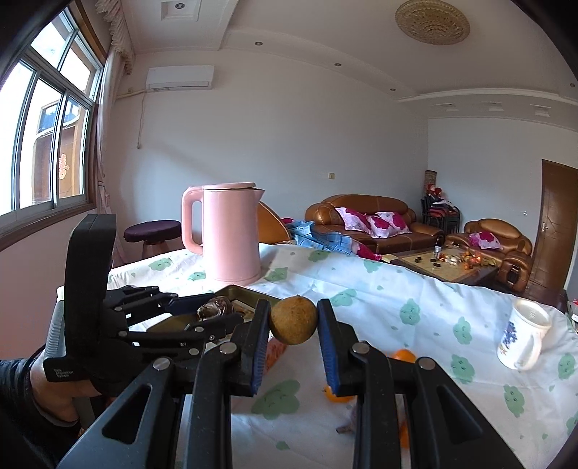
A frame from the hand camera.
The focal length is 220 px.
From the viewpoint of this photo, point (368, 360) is 0.070 meters away.
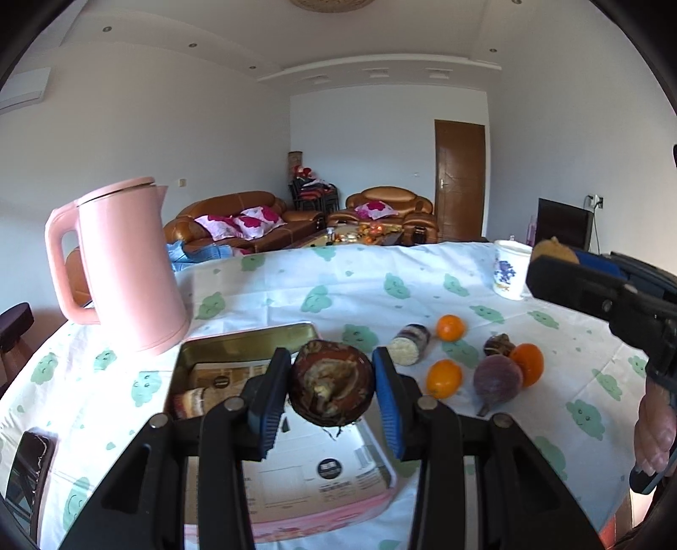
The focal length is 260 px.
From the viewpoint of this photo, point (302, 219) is 3.492 meters away.
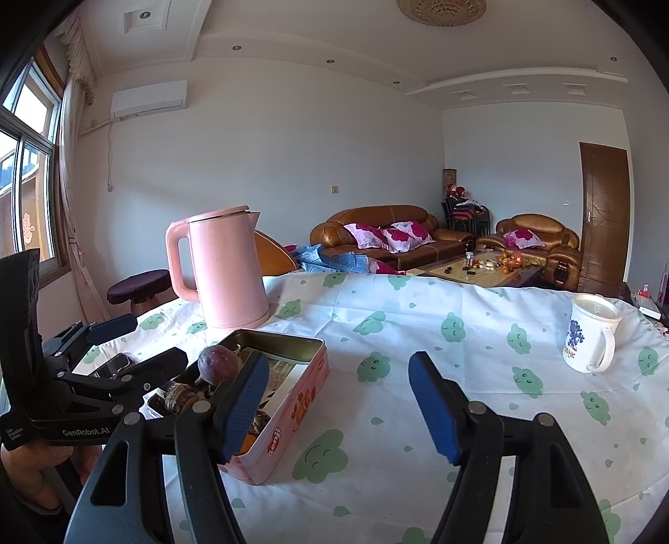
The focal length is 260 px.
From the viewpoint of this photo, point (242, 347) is 0.383 meters away.
